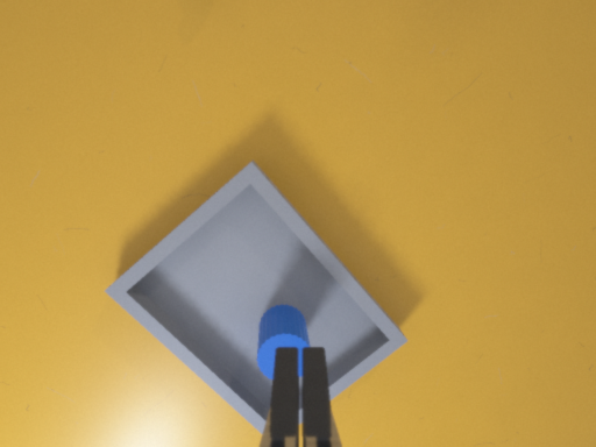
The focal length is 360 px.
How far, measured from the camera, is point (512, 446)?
9.51 inches

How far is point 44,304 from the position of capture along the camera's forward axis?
197 millimetres

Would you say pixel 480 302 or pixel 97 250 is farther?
pixel 480 302

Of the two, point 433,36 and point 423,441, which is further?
point 423,441

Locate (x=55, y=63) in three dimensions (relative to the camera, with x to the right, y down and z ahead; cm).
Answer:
(-11.3, -7.5, 17.0)

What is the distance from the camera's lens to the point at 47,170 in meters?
0.181

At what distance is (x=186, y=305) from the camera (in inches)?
7.84

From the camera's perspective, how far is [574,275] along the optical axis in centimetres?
21.5

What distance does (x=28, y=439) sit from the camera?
0.215 metres

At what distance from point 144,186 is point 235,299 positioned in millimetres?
76

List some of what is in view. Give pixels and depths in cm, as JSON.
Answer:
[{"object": "tray", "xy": [243, 283], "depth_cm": 19.8}, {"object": "cap", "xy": [279, 333], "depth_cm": 17.4}]

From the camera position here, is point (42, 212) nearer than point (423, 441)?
Yes

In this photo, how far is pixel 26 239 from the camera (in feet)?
0.616

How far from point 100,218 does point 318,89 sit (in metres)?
0.129

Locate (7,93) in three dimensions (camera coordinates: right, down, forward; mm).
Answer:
(-137, -61, 172)

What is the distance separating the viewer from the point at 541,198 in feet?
0.664

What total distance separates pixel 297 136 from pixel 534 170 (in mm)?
131
